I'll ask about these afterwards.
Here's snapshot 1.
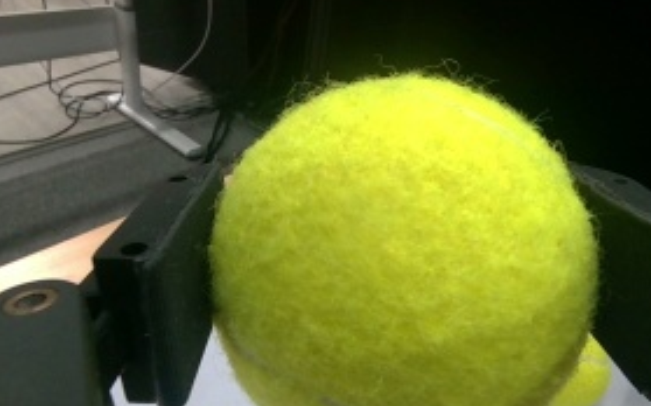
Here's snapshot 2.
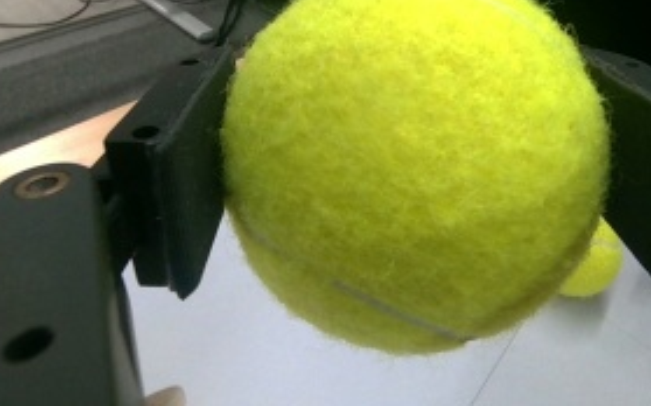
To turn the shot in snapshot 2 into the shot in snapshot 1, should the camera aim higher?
Yes
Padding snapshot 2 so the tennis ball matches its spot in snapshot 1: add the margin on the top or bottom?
Top
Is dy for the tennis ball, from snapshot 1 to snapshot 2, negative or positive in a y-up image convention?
Positive
